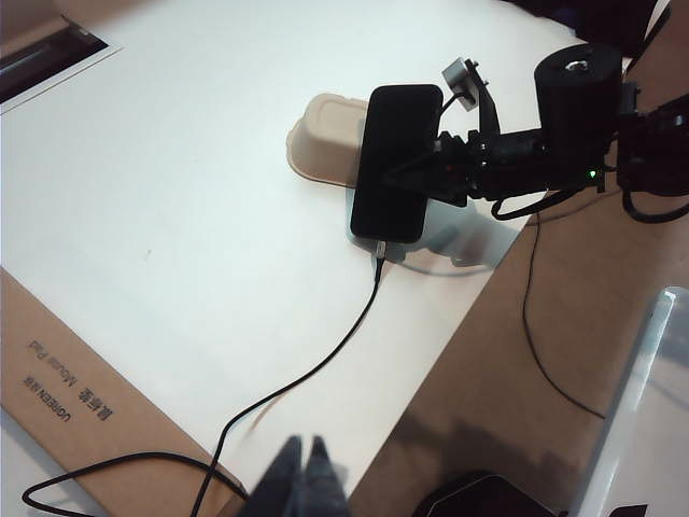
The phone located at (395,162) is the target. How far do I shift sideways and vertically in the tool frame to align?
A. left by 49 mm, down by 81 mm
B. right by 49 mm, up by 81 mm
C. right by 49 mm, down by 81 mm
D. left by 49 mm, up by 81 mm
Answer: C
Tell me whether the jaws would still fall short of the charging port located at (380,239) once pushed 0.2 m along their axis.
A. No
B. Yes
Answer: B
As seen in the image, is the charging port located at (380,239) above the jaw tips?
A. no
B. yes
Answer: B
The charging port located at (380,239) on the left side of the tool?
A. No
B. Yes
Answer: A
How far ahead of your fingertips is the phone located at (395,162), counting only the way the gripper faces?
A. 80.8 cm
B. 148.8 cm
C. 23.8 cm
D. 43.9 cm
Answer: D
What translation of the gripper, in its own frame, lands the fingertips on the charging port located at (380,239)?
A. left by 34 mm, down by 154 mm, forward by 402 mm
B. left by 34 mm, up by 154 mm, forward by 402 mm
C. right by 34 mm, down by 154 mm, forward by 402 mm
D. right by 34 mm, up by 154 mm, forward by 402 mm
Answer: C
